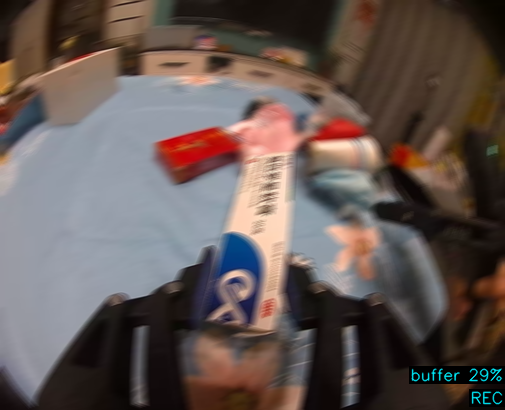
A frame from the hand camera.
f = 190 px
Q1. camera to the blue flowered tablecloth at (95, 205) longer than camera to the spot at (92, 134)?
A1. nope

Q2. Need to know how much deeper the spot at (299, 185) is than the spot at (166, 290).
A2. 16.4 cm

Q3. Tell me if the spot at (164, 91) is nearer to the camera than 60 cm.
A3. yep

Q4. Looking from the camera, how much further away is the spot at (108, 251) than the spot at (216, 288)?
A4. 3.3 cm

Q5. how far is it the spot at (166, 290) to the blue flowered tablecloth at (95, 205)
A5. 14.5 cm

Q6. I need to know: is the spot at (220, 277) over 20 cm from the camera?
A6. nope

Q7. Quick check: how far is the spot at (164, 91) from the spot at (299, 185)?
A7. 35.8 cm

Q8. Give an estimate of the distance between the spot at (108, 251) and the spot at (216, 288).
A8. 10.4 cm

